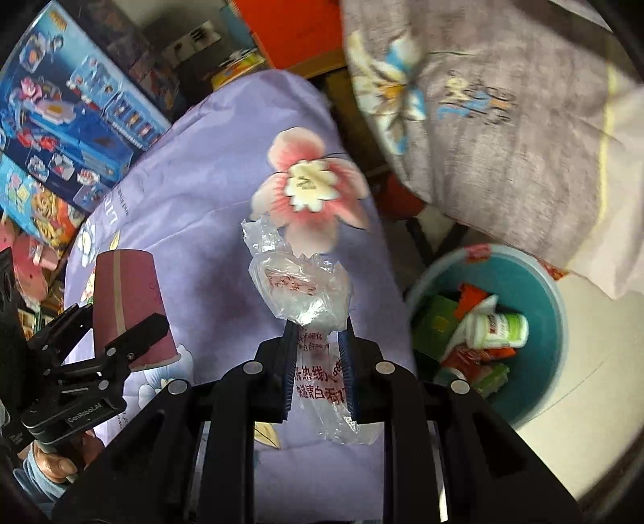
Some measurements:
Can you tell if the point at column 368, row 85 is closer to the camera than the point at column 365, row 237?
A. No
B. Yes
A.
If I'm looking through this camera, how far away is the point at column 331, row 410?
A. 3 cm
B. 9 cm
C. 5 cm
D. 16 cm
B.
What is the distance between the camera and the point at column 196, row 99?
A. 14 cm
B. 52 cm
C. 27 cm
B.
